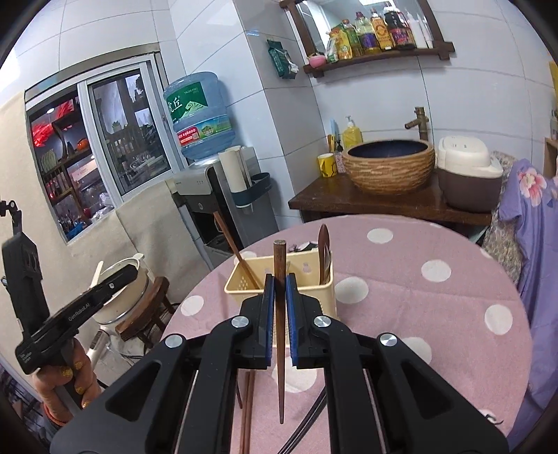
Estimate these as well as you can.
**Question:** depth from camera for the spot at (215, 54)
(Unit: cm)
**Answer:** Approximately 74.1 cm

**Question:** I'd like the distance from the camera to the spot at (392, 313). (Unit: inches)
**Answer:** Approximately 12.6 in

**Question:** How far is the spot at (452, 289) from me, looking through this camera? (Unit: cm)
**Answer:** Approximately 29.8 cm

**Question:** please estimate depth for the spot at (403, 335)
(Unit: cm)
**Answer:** Approximately 27.3 cm

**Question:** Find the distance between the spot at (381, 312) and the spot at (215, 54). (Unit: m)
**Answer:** Approximately 1.149 m

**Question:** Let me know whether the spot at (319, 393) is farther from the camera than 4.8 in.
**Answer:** Yes

